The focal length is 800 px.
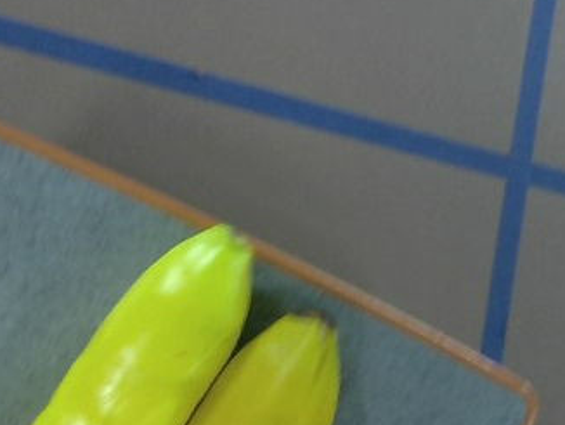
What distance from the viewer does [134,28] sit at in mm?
306

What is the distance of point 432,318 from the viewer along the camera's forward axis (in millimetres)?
310

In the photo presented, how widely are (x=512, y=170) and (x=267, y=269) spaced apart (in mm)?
134

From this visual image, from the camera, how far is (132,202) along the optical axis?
0.237 m

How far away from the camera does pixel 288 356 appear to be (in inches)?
8.50

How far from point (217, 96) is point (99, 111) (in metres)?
0.042

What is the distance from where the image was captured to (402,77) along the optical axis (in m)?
0.323

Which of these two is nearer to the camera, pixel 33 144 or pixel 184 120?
pixel 33 144

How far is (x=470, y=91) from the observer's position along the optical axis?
327 millimetres

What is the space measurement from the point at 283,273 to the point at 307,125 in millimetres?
88

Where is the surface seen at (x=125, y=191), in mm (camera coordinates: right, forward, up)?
(-44, 236, 6)

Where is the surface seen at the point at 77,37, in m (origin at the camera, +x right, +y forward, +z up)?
(-0.073, 0.302, 0.063)

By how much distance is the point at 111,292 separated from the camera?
24.4 cm

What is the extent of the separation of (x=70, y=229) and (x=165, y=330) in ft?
0.154

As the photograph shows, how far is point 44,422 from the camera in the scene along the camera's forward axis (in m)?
0.215

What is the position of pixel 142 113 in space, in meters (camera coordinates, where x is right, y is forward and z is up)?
(-0.050, 0.302, 0.036)

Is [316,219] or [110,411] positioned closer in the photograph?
[110,411]

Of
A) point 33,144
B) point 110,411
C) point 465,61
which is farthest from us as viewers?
point 465,61

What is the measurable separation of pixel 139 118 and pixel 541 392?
18.9cm

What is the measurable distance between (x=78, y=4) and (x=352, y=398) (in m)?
0.172

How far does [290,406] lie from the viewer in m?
0.214

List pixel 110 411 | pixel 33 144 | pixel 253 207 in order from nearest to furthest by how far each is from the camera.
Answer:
pixel 110 411 → pixel 33 144 → pixel 253 207
